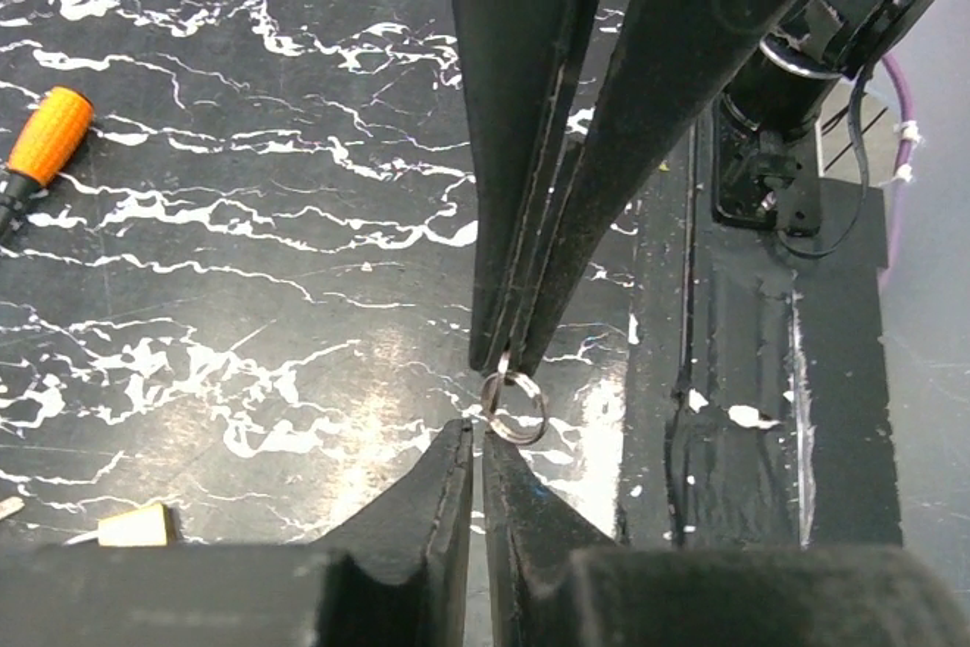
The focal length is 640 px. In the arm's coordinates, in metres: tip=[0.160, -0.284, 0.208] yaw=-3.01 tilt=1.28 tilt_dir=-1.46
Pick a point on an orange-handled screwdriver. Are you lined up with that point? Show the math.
Orange-handled screwdriver: at (49, 136)
Spot straight below the gripper: (456, 540)
Error right in the image ≈ -0.256 m
Error up in the image ≈ 0.233 m
Image right, in the arm's axes = (cos(yaw), sin(yaw)) = (cos(-3.01), sin(-3.01)) = (-0.991, -0.131)
Image up, in the arm's axes = (-sin(yaw), cos(yaw)) = (0.131, -0.991)
Move = error right * image right + error up * image up = -0.256 * (-0.991, -0.131) + 0.233 * (0.131, -0.991) = (0.284, -0.197) m
New position = tip + move = (0.160, -0.284) + (0.284, -0.197) = (0.444, -0.481) m
Length of the move = sqrt(0.284^2 + (-0.197)^2) = 0.346 m
Lined up (within 0.02 m)? 0.346 >= 0.02, so no
